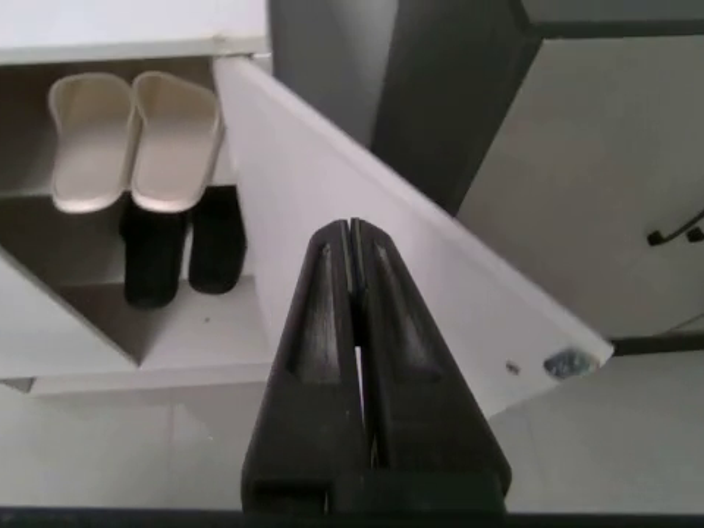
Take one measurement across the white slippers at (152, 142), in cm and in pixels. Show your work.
Real size ≈ 17.4 cm
Edge pixels: (59, 142), (219, 142)
Size in pixels = 219 - 59 = 160 px
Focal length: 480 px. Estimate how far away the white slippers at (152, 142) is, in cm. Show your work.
Distance = focal length * real size / size in pixels = 480 * 17.4 / 160 = 52.2 cm
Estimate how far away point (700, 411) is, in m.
1.05
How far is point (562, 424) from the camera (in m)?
1.02
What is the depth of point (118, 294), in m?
0.94
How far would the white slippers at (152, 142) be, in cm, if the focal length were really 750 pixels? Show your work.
Distance = focal length * real size / size in pixels = 750 * 17.4 / 160 = 81.6 cm
